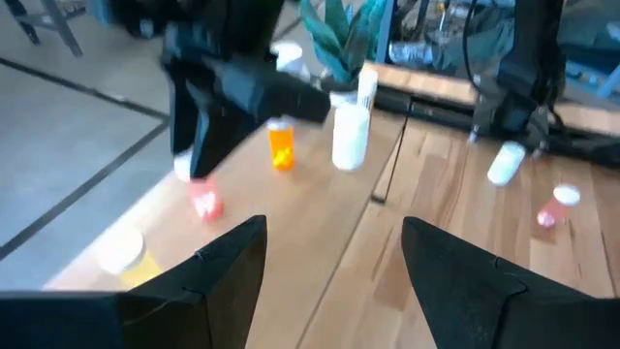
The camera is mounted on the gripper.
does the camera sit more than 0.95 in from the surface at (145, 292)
Yes.
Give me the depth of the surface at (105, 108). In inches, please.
About 86.1 in.
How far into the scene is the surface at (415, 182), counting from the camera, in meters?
About 0.512 m.
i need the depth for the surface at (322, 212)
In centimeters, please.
About 28.9 cm.
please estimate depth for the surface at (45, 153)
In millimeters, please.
About 1868 mm.
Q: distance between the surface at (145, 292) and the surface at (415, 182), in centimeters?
About 49.6 cm.
